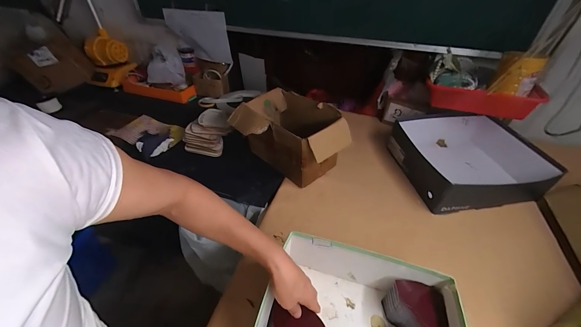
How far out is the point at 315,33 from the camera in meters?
0.936

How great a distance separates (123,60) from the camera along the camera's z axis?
1.243 meters

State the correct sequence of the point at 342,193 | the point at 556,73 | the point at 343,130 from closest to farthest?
the point at 343,130 < the point at 342,193 < the point at 556,73

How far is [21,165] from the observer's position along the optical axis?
0.156m

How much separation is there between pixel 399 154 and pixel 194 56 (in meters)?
0.995

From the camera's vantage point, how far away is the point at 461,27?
1036 mm

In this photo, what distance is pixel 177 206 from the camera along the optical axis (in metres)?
0.377

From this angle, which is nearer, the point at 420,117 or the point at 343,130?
the point at 343,130

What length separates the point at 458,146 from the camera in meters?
0.874

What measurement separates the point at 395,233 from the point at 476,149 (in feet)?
1.523

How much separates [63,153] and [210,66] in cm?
109.8

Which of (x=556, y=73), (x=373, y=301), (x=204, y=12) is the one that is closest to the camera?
(x=373, y=301)

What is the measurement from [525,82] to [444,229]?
46.1 cm

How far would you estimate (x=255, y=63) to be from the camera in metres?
1.263

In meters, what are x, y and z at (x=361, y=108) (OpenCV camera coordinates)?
(0.315, -0.243, 1.106)

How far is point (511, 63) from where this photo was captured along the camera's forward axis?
651mm

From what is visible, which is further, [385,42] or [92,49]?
[92,49]

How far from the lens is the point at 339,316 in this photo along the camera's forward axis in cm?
48.0

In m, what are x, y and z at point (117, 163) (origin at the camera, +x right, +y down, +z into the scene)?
(-0.164, 0.000, 0.236)

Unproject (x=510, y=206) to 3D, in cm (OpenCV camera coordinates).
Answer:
(62.1, 12.2, 70.4)

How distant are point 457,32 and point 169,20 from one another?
4.083 feet

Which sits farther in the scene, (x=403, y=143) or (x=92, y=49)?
(x=92, y=49)

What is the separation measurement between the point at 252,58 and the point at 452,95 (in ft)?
2.907
